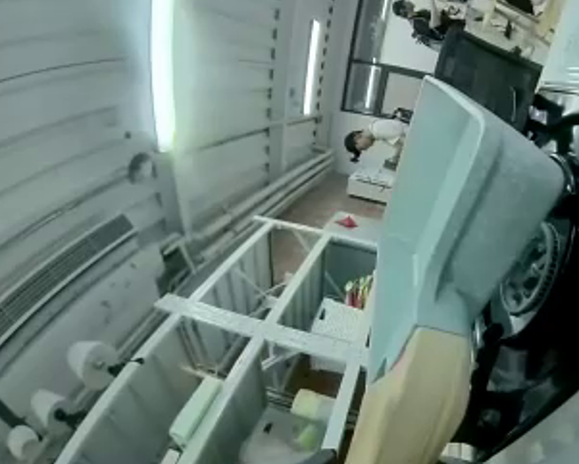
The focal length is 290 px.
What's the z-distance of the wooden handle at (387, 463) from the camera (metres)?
0.065 m.

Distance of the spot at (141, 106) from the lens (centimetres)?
213.1 cm.

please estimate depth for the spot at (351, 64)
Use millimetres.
4735 mm.

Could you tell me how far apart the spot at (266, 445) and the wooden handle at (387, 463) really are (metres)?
0.993 m.

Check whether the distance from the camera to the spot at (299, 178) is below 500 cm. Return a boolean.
True

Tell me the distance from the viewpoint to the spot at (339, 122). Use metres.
5.047 m.

